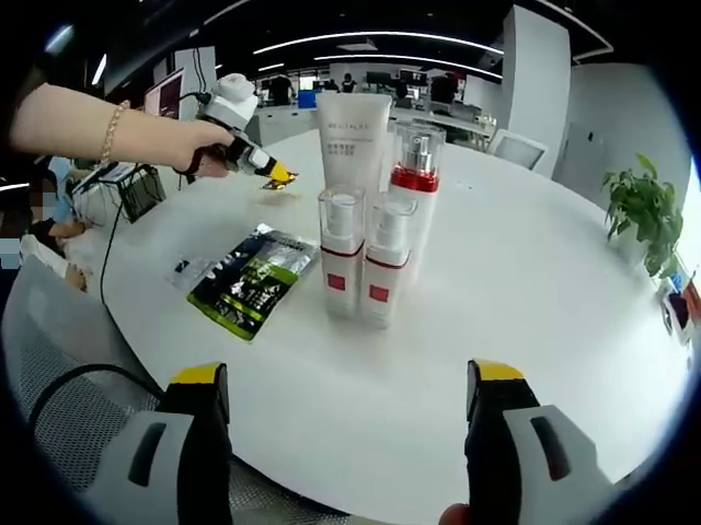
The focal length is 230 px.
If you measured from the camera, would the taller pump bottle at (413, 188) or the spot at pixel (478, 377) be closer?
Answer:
spot at pixel (478, 377)
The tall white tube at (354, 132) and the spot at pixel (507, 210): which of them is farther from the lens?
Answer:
spot at pixel (507, 210)
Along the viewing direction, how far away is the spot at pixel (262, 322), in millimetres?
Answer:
211
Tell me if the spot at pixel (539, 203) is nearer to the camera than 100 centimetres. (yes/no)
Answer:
Yes.
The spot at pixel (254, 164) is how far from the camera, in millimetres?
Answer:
282
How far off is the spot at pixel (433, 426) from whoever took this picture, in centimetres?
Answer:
13.8
